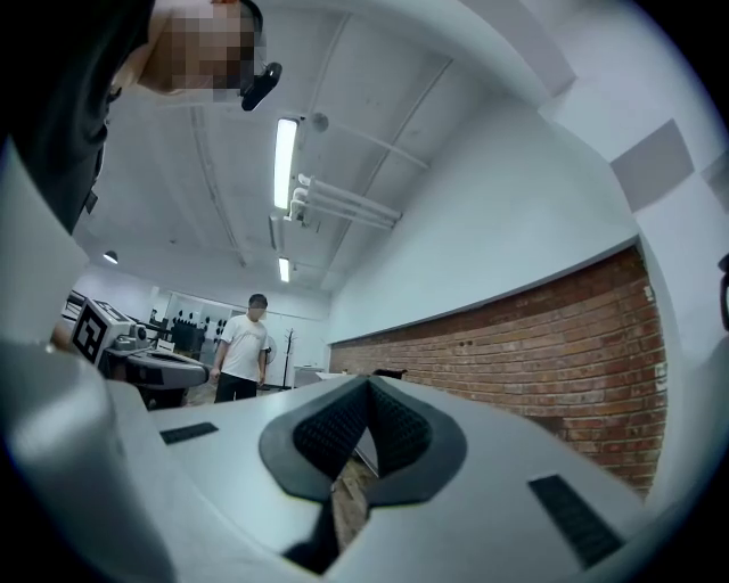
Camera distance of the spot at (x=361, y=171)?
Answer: 194.2 centimeters
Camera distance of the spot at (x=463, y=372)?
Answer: 102.2 centimeters
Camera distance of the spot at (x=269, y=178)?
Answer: 205.1 centimeters
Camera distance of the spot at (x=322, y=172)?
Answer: 195.0 centimeters
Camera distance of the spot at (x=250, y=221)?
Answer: 284.1 centimeters
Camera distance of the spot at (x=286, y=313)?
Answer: 459.7 centimeters
